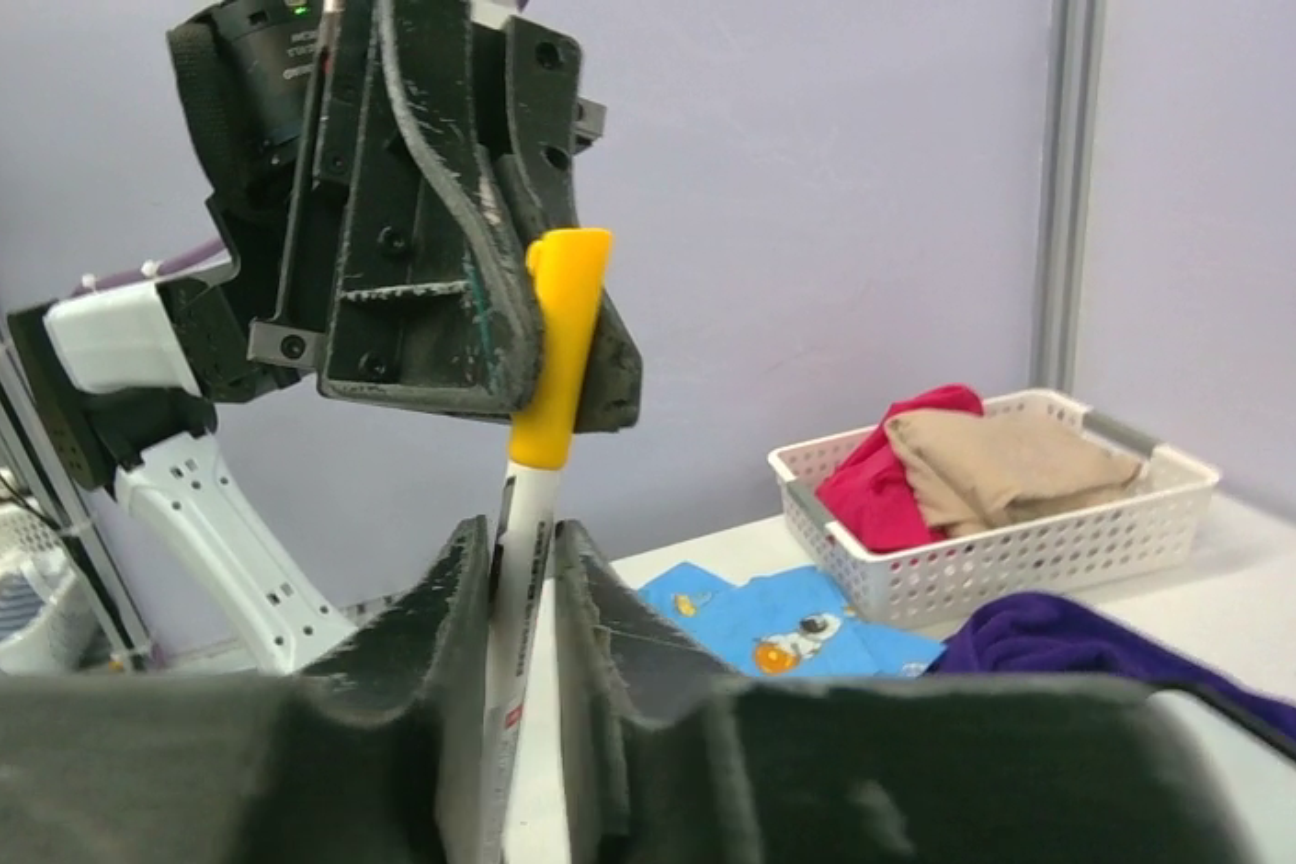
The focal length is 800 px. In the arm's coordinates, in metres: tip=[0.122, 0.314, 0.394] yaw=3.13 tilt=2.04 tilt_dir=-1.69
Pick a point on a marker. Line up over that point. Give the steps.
Marker: pixel (565, 261)
Going straight down, the gripper lands at: (522, 533)
Offset right in the picture ≈ 0.017 m
Offset up in the picture ≈ 0.003 m
Picture right, in the arm's axes = (cos(yaw), sin(yaw)) = (cos(3.13), sin(3.13)) = (-1.000, 0.012)
Picture up, in the arm's axes = (-sin(yaw), cos(yaw)) = (-0.012, -1.000)
Move = offset right * picture right + offset up * picture up = 0.017 * (-1.000, 0.012) + 0.003 * (-0.012, -1.000) = (-0.017, -0.003) m
Target = tip + move = (0.122, 0.314) + (-0.017, -0.003) = (0.105, 0.311) m
Distance to move = sqrt((-0.017)^2 + (-0.003)^2) = 0.017 m
Lined up to begin with (within 0.02 m)? 0.017 < 0.02, so yes
